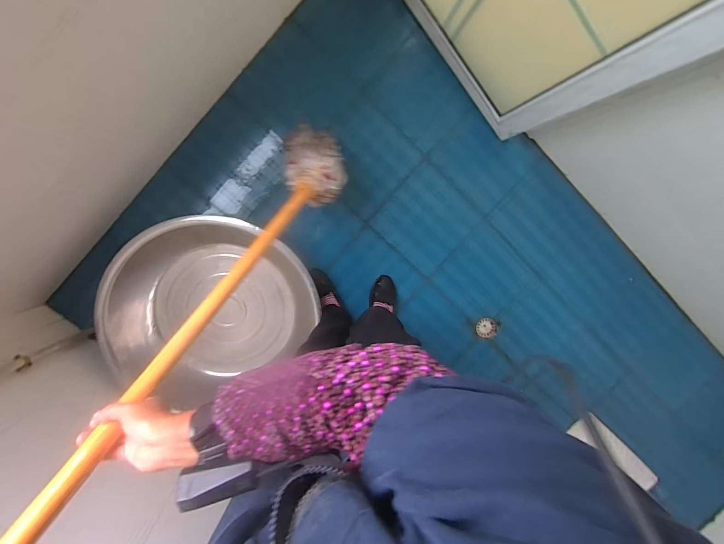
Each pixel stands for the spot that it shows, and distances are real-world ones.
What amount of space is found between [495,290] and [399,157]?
0.60m

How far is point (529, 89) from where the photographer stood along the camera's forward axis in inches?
38.06

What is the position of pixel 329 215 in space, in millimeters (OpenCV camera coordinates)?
(-110, -189, 1183)

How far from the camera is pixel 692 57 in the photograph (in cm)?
55.8

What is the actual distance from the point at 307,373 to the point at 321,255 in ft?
2.96

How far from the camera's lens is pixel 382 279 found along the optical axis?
47.93 inches

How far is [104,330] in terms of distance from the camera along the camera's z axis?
3.228ft

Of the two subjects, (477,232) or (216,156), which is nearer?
(216,156)

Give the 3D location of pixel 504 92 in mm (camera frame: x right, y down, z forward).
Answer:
(425, -535, 1046)

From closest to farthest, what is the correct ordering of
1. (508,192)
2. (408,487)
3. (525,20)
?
(408,487) → (525,20) → (508,192)

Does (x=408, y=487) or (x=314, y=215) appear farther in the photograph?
(x=314, y=215)

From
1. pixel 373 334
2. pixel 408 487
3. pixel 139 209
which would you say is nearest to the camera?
pixel 408 487

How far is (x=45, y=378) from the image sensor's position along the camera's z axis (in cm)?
87.7

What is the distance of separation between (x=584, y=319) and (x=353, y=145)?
1149mm

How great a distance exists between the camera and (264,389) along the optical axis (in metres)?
0.34

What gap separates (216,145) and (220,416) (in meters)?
0.98

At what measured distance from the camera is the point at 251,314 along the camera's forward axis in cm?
120.0

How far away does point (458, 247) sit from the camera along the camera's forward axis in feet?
4.10

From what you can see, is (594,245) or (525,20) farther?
(594,245)

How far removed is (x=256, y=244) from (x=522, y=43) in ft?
2.85

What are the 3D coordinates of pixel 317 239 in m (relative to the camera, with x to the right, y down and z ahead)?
(-0.152, -0.113, 1.198)

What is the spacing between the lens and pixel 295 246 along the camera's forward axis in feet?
3.85

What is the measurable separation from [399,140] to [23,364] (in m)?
1.22
